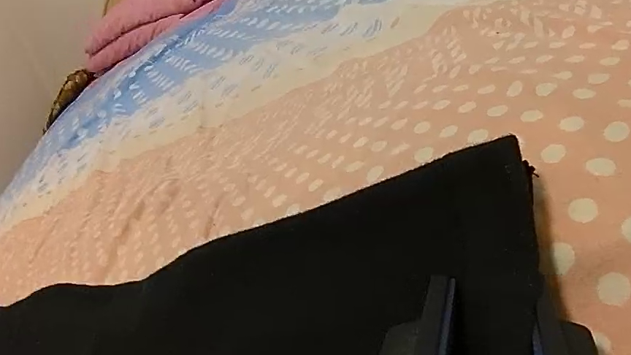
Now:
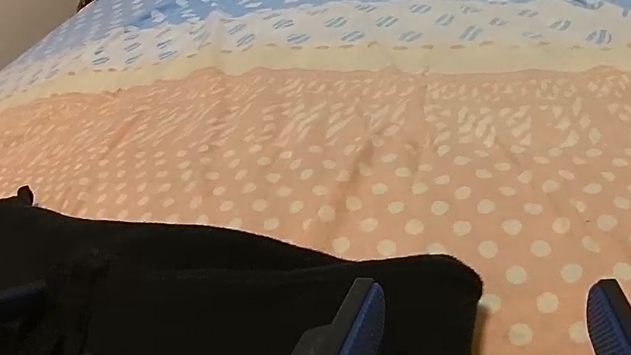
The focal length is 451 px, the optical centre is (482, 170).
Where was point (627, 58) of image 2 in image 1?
[378, 41]
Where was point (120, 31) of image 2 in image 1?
[56, 156]
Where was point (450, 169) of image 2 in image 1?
[177, 205]
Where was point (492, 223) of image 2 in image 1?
[173, 240]
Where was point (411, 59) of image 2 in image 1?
[215, 114]
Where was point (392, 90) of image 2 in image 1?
[189, 149]
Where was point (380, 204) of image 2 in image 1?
[133, 245]
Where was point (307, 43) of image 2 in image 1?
[160, 125]
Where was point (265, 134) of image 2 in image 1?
[109, 213]
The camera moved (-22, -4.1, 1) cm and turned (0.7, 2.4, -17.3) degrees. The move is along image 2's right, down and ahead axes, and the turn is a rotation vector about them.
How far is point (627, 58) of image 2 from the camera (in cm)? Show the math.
Match in image 1: (378, 41)
Lens distortion: too large to triangulate
Depth: about 41.4 cm
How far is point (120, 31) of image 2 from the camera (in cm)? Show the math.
Match in image 1: (56, 156)
Lens distortion: too large to triangulate
Depth: about 57.9 cm
